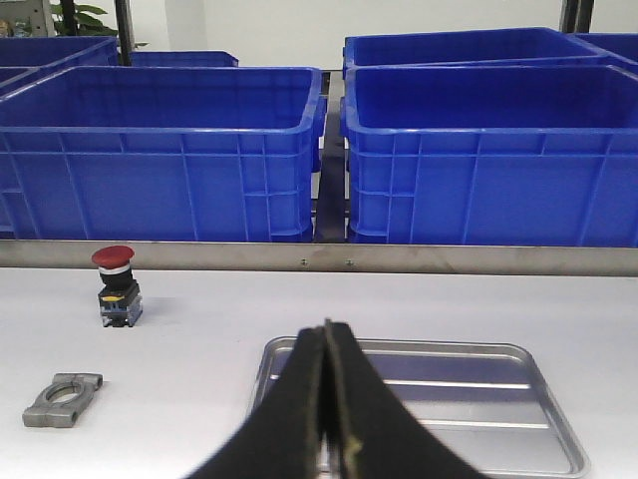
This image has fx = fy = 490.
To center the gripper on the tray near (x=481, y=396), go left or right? Right.
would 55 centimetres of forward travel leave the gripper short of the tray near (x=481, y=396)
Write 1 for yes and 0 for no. 0
